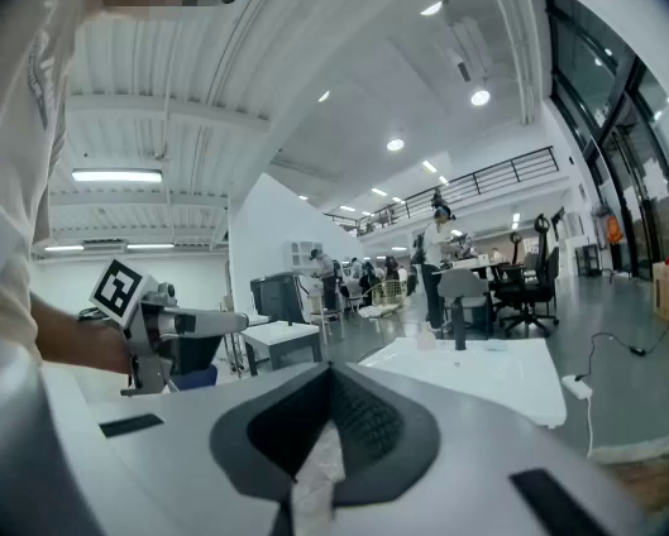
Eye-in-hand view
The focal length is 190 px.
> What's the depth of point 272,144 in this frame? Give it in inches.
69.5
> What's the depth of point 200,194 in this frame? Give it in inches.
107.9
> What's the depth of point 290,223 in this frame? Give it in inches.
162.3
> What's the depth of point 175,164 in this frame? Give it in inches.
74.7
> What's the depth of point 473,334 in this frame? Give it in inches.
71.3
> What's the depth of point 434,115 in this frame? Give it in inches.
172.3
